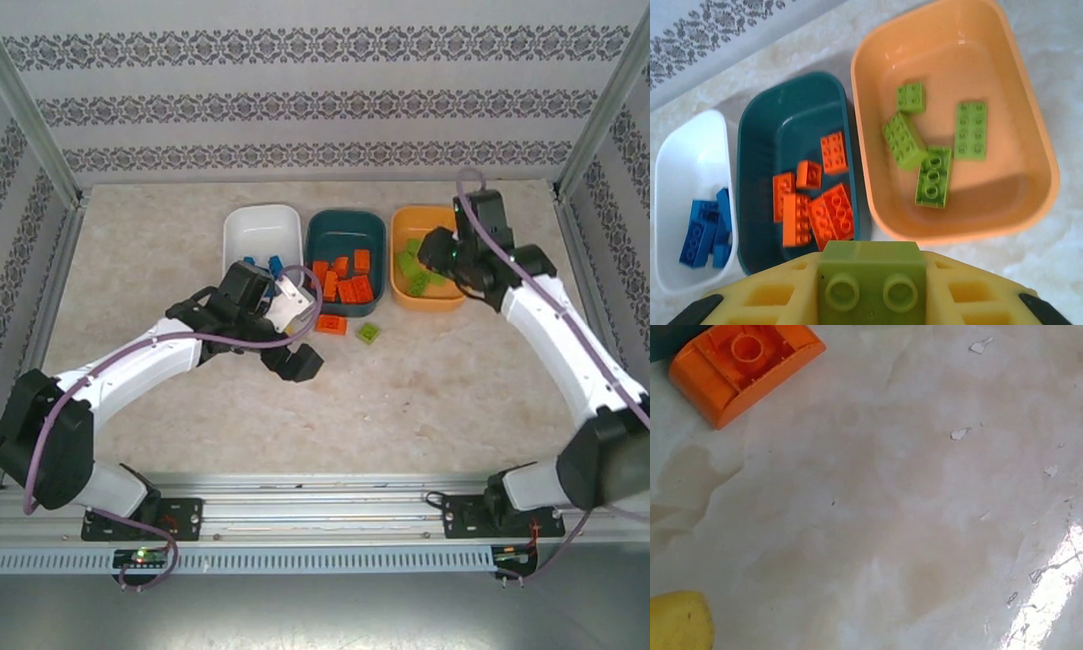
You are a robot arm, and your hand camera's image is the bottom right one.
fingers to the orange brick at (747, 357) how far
It measures 152 mm.
